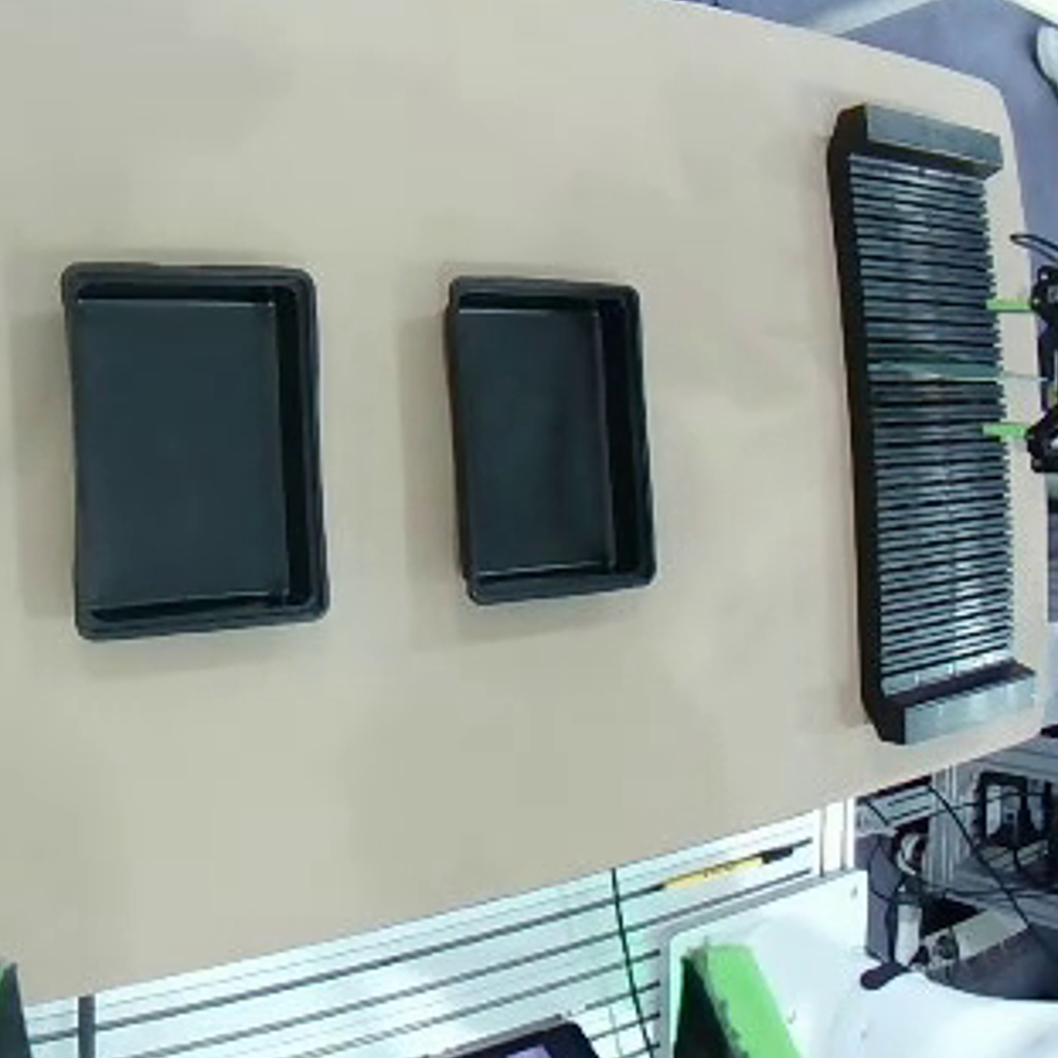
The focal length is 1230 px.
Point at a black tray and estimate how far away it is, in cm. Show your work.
Location: (195, 358)
Edge pixels: (187, 269), (201, 626)
Apparent size = √((201 − 187)² + (626 − 269)²) = 357 px
Actual size ≈ 18.8 cm
Depth = focal length × actual size ÷ apparent size = 1230 × 18.8 ÷ 357 = 64.8 cm
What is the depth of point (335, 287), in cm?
68.3
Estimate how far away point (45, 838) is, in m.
0.634
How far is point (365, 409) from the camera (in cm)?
69.6
